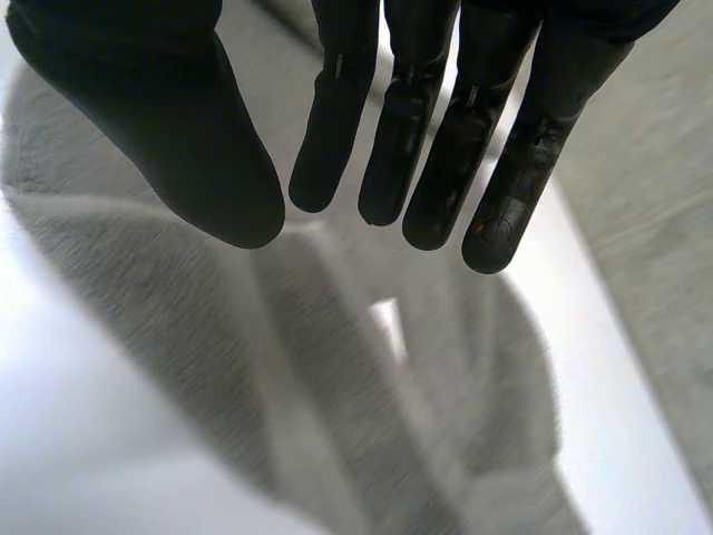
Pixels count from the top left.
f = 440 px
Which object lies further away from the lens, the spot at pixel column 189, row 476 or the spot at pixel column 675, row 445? spot at pixel column 675, row 445
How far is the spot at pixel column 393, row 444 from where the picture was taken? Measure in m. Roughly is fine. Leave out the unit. 0.26
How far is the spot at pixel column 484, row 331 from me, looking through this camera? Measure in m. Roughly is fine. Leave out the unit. 0.34
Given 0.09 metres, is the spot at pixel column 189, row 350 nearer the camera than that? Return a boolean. False
